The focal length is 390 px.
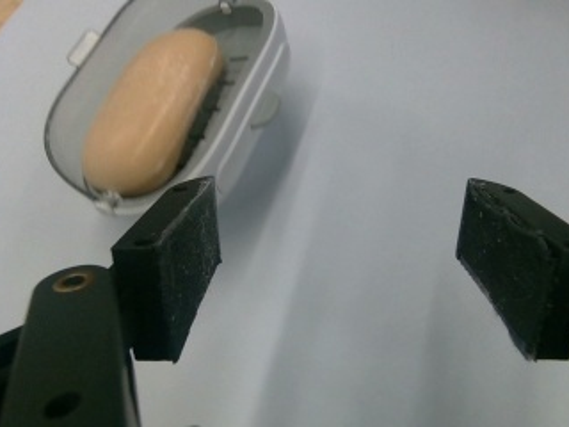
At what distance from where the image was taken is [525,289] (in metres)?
0.075

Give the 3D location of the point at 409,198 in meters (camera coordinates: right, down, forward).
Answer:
(0.070, -0.008, 0.210)

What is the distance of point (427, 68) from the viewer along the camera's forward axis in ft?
0.786

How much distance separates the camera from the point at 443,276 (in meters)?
0.194

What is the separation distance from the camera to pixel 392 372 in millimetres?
180

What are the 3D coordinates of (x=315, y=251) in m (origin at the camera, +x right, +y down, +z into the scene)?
(0.017, 0.020, 0.204)

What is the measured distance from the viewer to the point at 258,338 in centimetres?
19.1

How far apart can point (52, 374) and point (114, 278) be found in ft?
0.077

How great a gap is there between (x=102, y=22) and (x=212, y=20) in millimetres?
114

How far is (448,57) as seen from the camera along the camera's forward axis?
0.241 metres

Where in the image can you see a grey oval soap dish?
(244, 111)

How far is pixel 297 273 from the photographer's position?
0.657ft

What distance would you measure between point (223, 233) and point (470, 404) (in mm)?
148

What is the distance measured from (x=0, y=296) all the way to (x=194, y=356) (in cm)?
10.6

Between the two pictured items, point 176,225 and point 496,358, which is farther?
point 496,358

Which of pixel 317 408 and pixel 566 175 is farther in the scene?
pixel 566 175

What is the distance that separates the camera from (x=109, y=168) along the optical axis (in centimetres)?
16.2

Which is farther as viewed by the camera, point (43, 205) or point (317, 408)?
point (43, 205)
